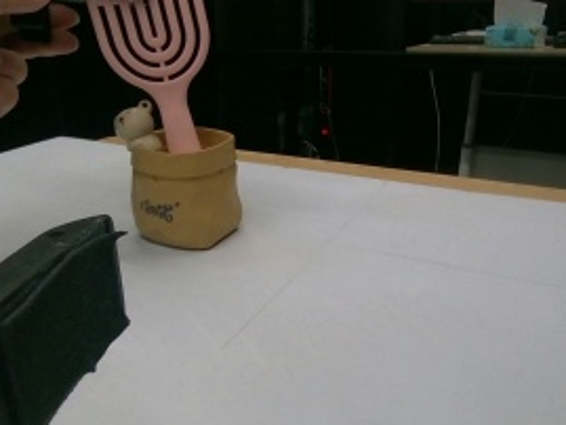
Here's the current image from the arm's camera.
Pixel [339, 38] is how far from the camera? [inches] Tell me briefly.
In this image, the depth of pixel [339, 38] is roughly 66.0 inches.
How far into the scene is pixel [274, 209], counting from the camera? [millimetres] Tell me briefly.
In this image, the depth of pixel [274, 209] is roughly 412 millimetres.
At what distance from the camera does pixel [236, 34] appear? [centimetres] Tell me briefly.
Pixel [236, 34] appears at a camera distance of 149.4 centimetres.
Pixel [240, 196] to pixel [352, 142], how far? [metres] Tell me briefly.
The actual distance between pixel [240, 196] and pixel [352, 142] is close to 1.600 metres.
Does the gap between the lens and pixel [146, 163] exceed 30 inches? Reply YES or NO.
NO
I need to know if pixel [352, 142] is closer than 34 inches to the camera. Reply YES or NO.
NO
